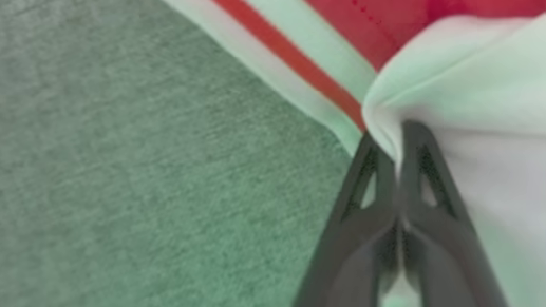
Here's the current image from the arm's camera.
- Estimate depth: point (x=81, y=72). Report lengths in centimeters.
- Close to 12.8 centimeters.
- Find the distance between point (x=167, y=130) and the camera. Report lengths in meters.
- Depth: 0.126 meters.
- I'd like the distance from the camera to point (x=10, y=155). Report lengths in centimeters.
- 13.9 centimeters or so.
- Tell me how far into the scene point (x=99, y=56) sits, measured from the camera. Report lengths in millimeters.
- Somewhere near 126 millimeters.
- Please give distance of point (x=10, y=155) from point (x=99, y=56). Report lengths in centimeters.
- roughly 3.3 centimeters
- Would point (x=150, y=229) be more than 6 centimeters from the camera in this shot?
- Yes
